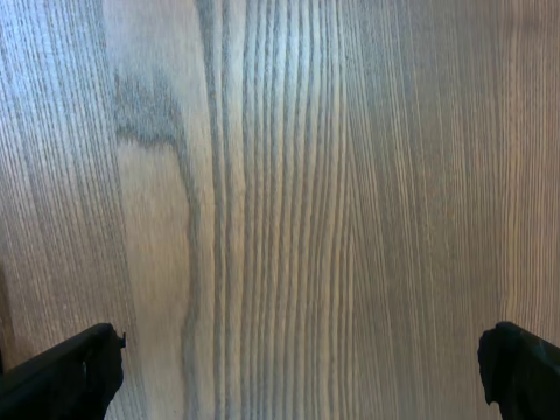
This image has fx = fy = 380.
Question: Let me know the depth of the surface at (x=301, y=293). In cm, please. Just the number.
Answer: 27.0

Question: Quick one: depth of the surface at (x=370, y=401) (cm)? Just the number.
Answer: 28.2

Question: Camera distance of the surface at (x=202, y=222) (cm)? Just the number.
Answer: 25.8

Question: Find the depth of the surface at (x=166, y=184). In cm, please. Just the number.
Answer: 25.4

